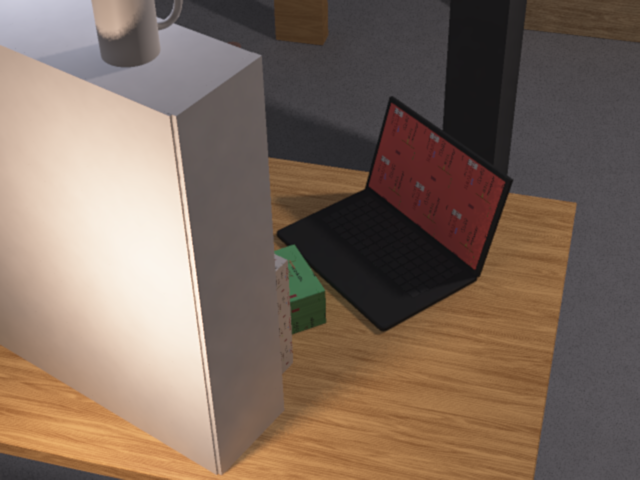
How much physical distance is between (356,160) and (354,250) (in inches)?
60.44

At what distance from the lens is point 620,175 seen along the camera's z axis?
3.393 metres

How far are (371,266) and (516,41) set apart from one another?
110.7 centimetres

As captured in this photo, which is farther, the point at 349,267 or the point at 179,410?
the point at 349,267

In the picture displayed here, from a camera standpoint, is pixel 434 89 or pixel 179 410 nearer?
pixel 179 410

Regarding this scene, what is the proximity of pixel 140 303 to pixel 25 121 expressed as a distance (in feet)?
0.917

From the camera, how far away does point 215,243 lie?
1367 mm

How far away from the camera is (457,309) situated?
186.7 centimetres

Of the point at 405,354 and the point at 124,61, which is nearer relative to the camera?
the point at 124,61

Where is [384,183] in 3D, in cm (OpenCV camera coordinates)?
(12.0, -10.5, 205.9)

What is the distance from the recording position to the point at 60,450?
1657 mm

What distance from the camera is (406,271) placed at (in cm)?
192.3

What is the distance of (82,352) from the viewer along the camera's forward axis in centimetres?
165.9

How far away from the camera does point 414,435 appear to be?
1.665 meters

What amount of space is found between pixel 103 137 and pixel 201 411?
43.6cm

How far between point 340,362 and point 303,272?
164mm

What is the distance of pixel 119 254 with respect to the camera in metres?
1.433

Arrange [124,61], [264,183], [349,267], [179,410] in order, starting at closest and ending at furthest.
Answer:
[124,61]
[264,183]
[179,410]
[349,267]

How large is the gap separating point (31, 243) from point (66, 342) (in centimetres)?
18.7

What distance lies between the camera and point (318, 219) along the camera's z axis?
2.037 meters

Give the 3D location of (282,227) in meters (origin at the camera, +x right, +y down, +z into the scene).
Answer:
(-0.069, -0.023, 2.040)

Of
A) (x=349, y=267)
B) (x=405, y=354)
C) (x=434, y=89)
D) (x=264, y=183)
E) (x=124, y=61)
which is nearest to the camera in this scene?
(x=124, y=61)

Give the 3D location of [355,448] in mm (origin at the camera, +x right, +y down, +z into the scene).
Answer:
(53, 310, 1648)
